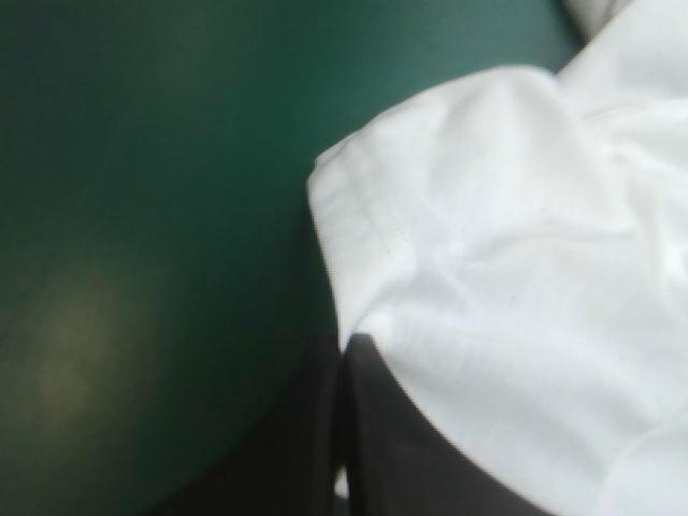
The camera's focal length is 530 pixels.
depth of point [558, 468]
(Unit: cm)
18.7 cm.
depth of point [28, 375]
(Unit: cm)
19.3 cm.
depth of point [686, 256]
(Unit: cm)
20.9 cm.
depth of point [126, 234]
(Unit: cm)
20.4 cm.
depth of point [158, 224]
(Unit: cm)
20.5 cm.
